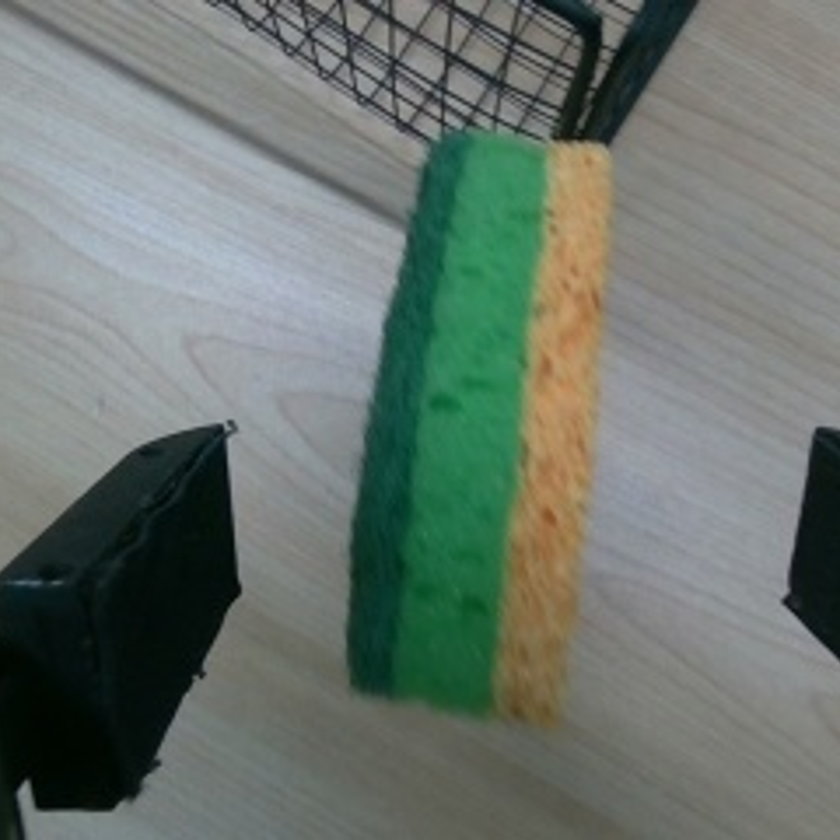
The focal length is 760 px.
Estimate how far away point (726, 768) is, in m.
0.176
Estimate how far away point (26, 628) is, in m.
0.065
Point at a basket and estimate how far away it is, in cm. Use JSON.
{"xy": [495, 61], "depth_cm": 21.1}
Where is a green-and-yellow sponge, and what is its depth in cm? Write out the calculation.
Location: (477, 477)
Opposite edges: (372, 413), (591, 436)
Size in the image = sqrt((591 - 372)**2 + (436 - 413)**2) = 220 px
Physical size ~ 2.6 cm
Depth = focal length * physical size / size in the image = 760 * 2.6 / 220 = 9.0 cm
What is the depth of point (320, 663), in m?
0.180
